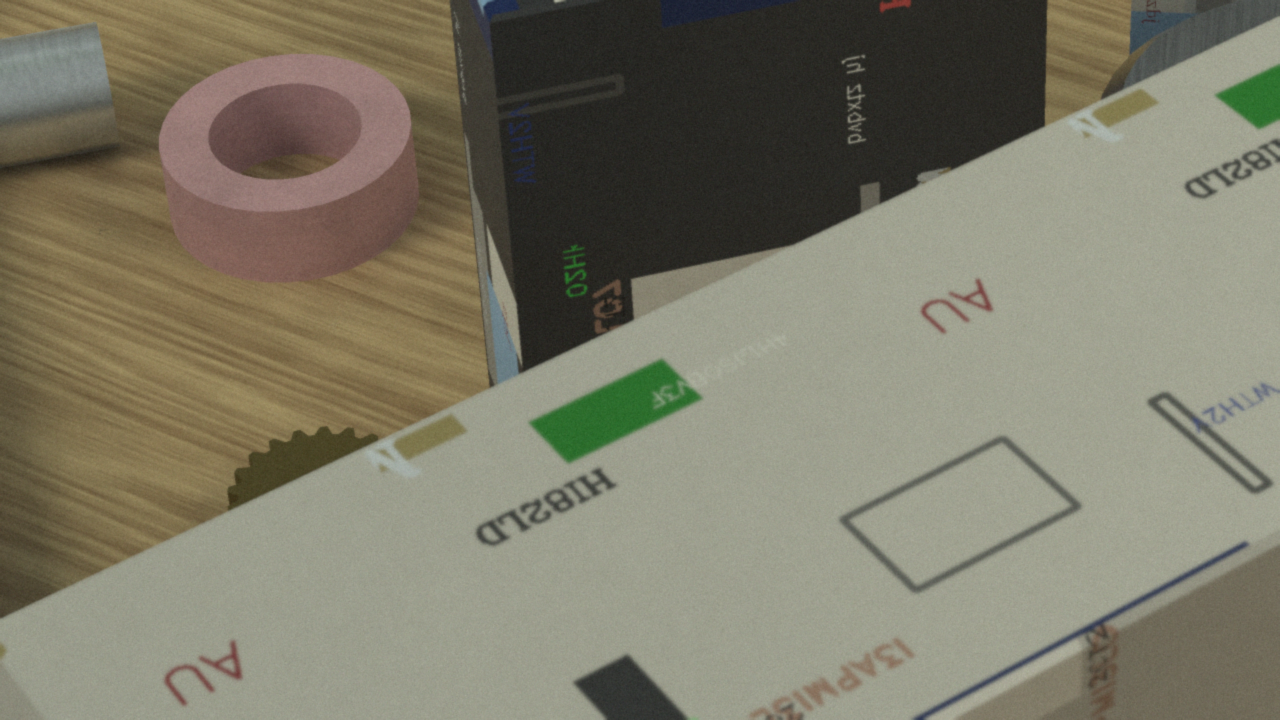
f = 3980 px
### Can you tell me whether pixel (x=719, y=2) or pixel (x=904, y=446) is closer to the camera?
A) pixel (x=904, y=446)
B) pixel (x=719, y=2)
A

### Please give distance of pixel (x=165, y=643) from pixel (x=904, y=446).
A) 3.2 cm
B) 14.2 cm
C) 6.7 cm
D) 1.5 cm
C

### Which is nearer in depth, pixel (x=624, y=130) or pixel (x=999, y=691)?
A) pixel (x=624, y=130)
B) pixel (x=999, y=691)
B

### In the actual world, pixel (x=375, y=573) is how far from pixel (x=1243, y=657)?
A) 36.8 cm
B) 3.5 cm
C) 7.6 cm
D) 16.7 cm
C

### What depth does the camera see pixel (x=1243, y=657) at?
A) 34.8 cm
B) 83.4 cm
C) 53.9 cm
A

